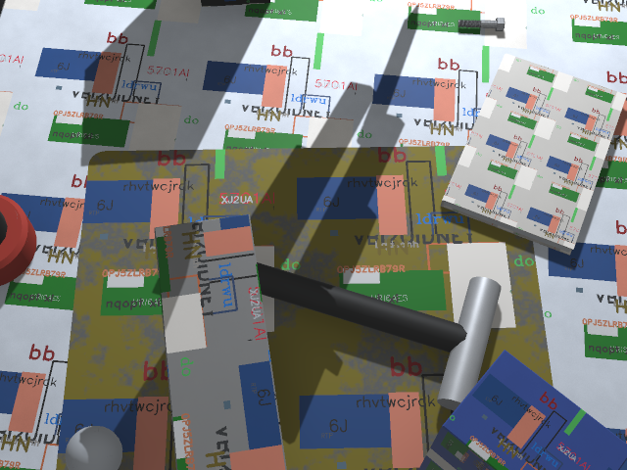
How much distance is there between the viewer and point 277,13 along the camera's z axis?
897 mm

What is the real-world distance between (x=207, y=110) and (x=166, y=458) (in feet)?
1.080

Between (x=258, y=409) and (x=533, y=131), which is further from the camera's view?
(x=533, y=131)

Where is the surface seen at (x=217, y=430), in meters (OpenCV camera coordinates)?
(-0.053, 0.107, 0.489)

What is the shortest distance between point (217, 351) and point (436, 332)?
0.864 ft

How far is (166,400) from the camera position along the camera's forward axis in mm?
721

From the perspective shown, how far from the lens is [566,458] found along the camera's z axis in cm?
52.5

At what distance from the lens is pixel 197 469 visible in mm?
479

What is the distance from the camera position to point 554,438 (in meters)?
0.530

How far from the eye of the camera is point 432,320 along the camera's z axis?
726 millimetres

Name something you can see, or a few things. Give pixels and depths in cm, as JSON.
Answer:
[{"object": "bolt", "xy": [483, 23], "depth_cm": 87.9}, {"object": "hammer", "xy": [403, 321], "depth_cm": 72.5}]

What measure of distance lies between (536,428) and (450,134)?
36.7cm

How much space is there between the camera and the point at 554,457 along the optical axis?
20.67 inches

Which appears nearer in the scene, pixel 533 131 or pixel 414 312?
pixel 414 312

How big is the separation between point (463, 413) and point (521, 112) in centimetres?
38.3

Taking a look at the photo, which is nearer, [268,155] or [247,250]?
[247,250]

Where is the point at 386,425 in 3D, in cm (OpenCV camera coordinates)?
(5.9, 15.3, 71.3)

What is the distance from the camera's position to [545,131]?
0.821m
